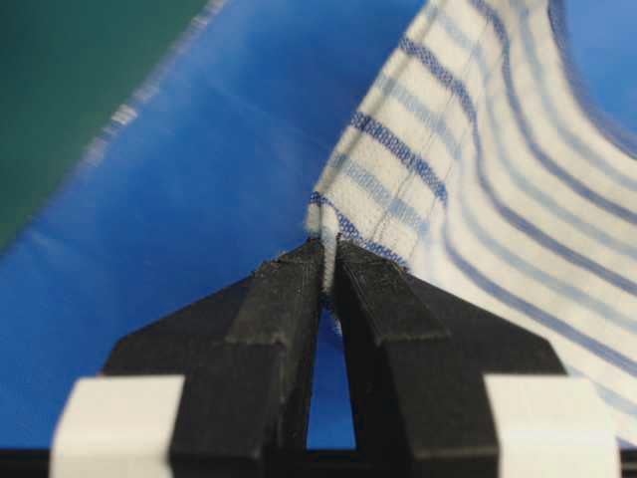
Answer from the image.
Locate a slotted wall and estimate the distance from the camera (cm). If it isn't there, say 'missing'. missing
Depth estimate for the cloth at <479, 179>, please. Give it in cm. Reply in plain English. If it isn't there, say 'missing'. The camera is 22.5 cm from the cloth at <479, 179>.
